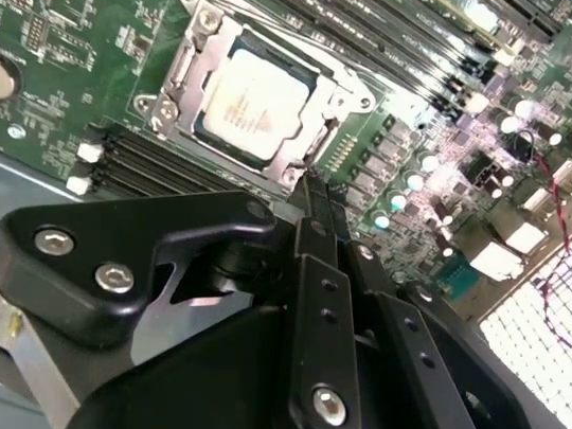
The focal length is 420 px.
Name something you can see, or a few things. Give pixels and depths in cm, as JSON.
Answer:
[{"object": "cpu cover", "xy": [192, 82], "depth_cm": 19.7}, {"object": "locking levers", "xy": [329, 124], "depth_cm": 21.2}, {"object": "green motherboard", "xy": [42, 71], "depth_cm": 20.1}]

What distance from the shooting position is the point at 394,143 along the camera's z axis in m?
0.21

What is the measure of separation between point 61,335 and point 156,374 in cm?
1.9

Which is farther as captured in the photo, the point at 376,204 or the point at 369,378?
the point at 376,204

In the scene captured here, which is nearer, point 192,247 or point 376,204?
point 192,247

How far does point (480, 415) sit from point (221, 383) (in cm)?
6.2

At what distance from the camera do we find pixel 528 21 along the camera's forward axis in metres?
0.18

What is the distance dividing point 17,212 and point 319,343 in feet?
0.19

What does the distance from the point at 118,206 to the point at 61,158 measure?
0.531 feet

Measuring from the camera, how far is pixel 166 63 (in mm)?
199

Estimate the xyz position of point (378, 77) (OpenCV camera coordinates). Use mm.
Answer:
(44, -65, 201)

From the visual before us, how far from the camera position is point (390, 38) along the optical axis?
0.19 m

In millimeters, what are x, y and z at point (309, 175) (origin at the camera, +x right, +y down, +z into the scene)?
(9, -15, 159)

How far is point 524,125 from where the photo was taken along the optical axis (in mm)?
213

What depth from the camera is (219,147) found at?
0.21 m

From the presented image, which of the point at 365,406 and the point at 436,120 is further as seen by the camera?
the point at 436,120

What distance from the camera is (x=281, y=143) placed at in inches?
8.29

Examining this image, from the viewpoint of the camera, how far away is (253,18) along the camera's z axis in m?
0.19
